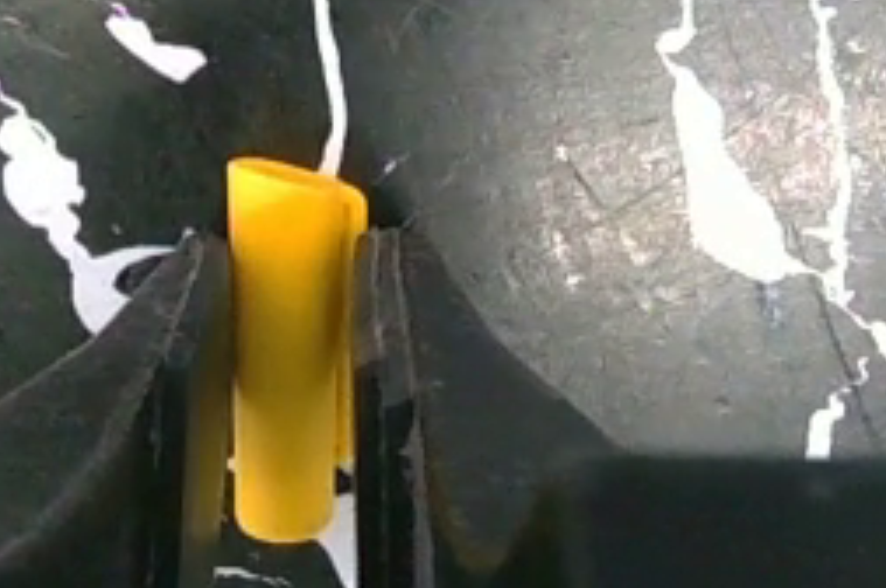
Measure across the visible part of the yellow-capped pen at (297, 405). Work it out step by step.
Real size ~ 4.2 cm
Endpoints: (297, 169), (297, 540)
Size in pixels = 540 - 169 = 371 px
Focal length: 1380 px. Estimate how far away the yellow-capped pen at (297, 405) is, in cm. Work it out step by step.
Distance from the camera = focal length * real size / size in pixels = 1380 * 4.2 / 371 = 15.6 cm
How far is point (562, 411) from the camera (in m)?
0.09
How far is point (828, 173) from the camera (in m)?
0.15
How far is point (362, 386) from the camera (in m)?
0.10
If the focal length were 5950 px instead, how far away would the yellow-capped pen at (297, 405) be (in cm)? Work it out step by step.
Distance from the camera = focal length * real size / size in pixels = 5950 * 4.2 / 371 = 67.4 cm
